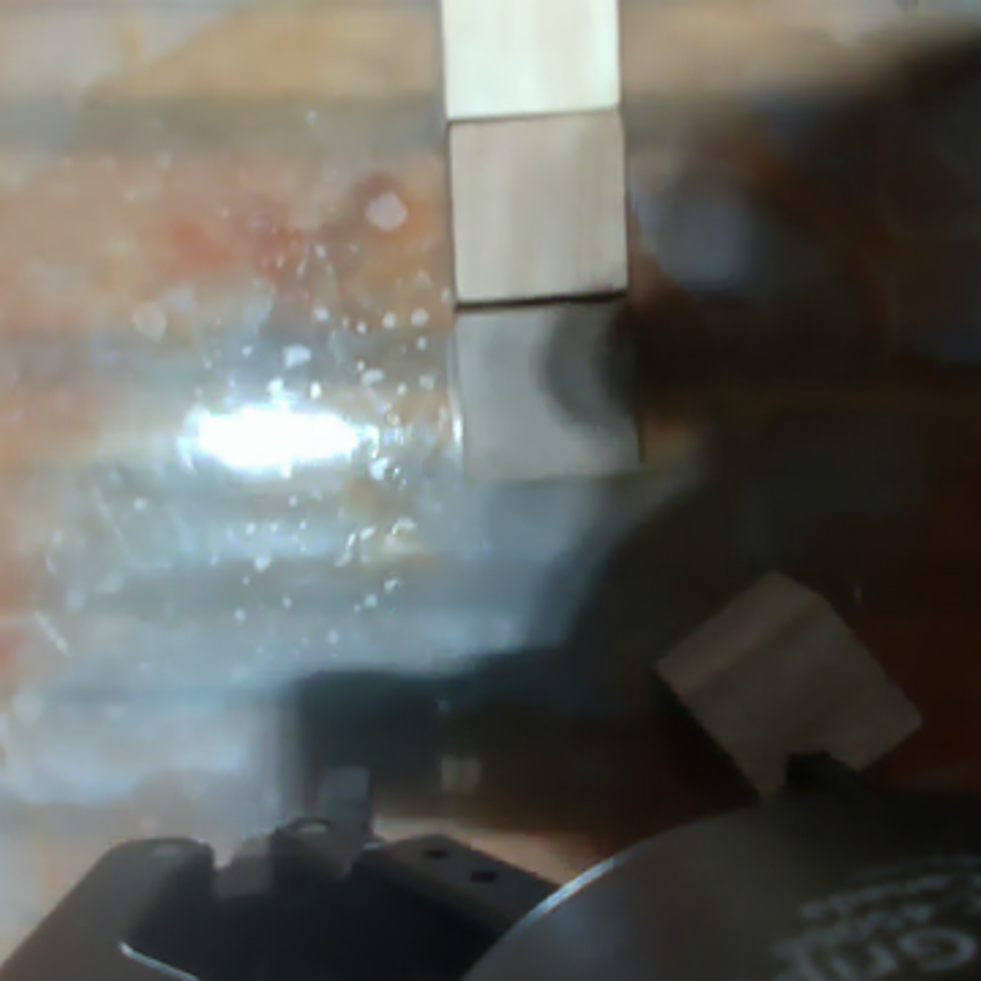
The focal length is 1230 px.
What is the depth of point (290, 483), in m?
0.243
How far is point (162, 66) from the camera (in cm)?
23.9
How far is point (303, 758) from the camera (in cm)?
24.6
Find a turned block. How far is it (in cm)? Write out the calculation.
Position in the image: (786, 677)
Edge pixels: (722, 750), (854, 637)
Apparent span = √((854 − 722)² + (750 − 637)²) = 174 px
Real span ≈ 3.0 cm
Depth = focal length × real span ÷ apparent span = 1230 × 3.0 ÷ 174 = 21.2 cm
